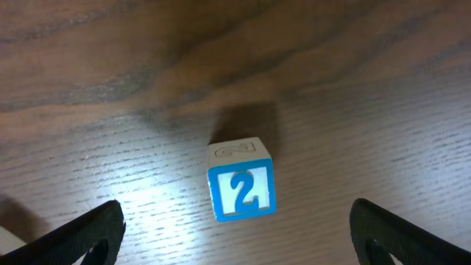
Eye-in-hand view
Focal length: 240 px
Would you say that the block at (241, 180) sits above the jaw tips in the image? Yes.
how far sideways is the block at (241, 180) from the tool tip 0.4 cm right.
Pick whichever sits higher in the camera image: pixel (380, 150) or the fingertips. Pixel (380, 150).
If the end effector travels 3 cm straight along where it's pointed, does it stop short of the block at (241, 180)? No.
